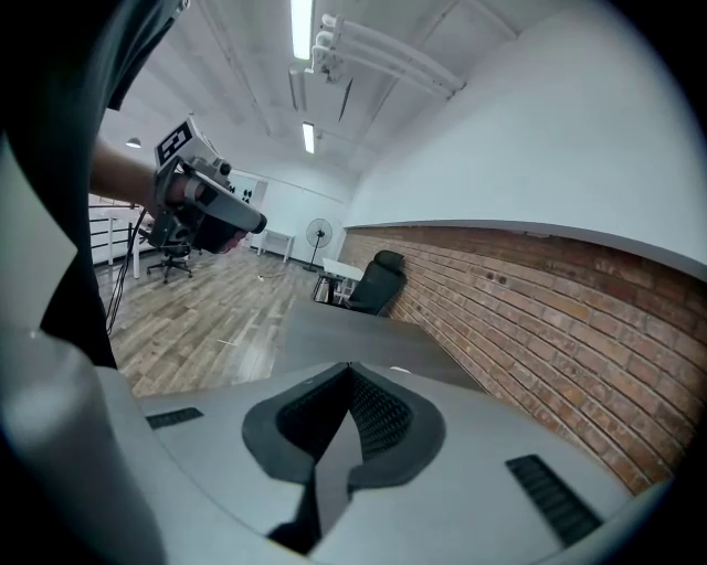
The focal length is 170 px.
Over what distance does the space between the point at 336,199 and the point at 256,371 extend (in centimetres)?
396.9

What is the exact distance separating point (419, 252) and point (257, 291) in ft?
7.000

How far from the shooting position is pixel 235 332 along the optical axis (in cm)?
133.4

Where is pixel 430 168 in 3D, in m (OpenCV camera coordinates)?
(0.583, -0.895, 1.076)

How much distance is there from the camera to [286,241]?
4.031 meters

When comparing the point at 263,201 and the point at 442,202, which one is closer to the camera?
the point at 442,202

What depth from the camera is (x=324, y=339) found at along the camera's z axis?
58.6 centimetres

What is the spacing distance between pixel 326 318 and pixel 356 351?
8.95 inches

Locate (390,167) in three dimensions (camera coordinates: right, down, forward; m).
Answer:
(0.473, -1.548, 1.925)

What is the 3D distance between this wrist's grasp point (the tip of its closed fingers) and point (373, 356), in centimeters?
51.9

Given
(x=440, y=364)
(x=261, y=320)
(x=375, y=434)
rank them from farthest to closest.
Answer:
(x=261, y=320)
(x=440, y=364)
(x=375, y=434)

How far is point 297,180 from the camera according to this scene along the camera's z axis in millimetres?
3632

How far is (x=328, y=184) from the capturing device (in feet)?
12.332

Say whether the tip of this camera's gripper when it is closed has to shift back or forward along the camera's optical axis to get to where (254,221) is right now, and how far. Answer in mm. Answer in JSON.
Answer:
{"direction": "forward", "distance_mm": 51}

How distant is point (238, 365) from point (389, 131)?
11.438ft

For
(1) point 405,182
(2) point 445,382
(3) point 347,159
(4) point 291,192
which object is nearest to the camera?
(2) point 445,382

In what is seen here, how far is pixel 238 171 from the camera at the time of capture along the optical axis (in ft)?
10.750

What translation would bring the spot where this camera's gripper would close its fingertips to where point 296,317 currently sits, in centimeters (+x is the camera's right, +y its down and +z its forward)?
(-23.3, 8.5, 55.8)

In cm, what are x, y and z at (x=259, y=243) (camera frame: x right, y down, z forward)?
(-251.2, -107.2, 398.8)

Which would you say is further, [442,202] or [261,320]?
[261,320]

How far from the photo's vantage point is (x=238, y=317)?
153.8 cm

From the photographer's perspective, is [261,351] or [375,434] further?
[261,351]

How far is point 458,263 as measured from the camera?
861mm

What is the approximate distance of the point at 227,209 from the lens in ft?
0.460

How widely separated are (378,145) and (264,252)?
11.795ft

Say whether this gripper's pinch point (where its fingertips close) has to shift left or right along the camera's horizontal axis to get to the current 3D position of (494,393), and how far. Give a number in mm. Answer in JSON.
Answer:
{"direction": "right", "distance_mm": 571}

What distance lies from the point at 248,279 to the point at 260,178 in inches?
112.65
